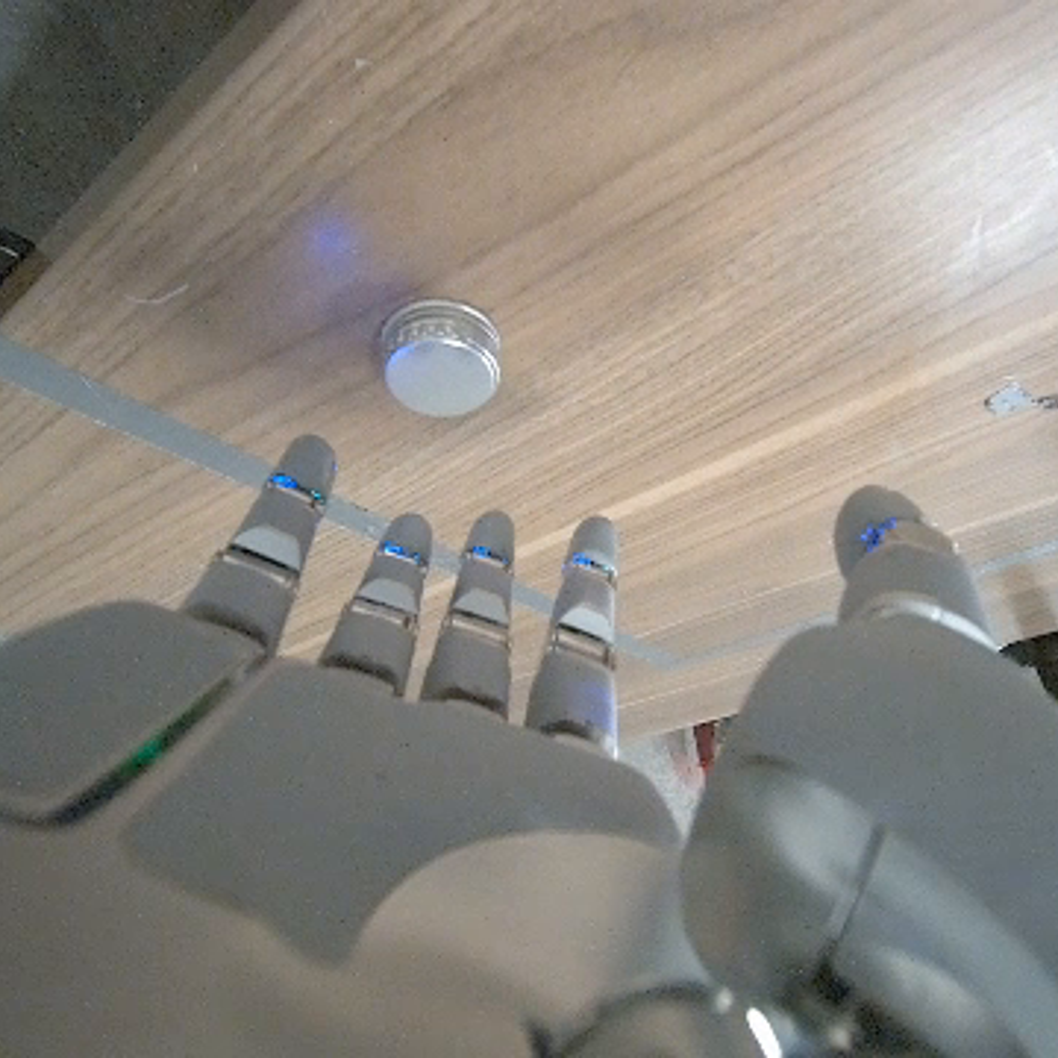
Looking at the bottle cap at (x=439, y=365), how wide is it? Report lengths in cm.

about 3.5 centimetres

